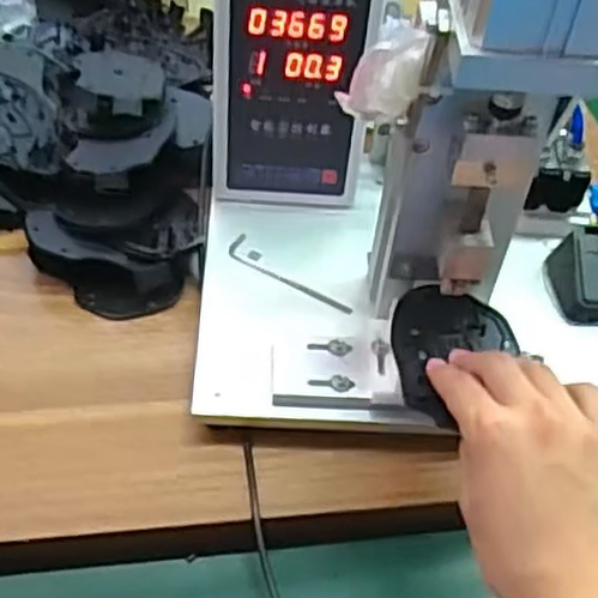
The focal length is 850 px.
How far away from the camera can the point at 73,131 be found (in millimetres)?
694

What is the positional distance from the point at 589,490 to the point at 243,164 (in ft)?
1.158

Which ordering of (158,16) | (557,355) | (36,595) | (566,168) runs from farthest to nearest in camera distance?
1. (158,16)
2. (566,168)
3. (557,355)
4. (36,595)

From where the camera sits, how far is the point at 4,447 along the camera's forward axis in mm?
502

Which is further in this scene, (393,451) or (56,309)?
(56,309)

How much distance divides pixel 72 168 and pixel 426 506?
36.2 cm

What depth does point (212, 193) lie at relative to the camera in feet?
2.151

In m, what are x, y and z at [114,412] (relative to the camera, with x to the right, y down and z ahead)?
(-0.116, 0.071, 0.529)

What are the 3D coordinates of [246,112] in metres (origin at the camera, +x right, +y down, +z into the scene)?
(-0.037, -0.129, 0.604)

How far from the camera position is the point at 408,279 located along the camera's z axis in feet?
1.729

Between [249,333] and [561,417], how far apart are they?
0.223 m

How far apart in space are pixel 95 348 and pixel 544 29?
35.4 cm

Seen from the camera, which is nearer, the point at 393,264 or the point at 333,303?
the point at 393,264

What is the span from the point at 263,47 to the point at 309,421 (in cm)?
24.8

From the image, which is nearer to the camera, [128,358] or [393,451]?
[393,451]

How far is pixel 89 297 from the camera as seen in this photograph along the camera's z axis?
0.607 m

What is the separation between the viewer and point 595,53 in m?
0.366

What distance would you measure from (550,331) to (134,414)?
0.282 m

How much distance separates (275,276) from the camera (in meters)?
0.602

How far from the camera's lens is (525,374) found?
0.431m

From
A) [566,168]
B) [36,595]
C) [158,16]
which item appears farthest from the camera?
[158,16]

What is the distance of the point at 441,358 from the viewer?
0.490 metres

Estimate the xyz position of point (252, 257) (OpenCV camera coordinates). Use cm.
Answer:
(-3.3, -2.9, 61.2)
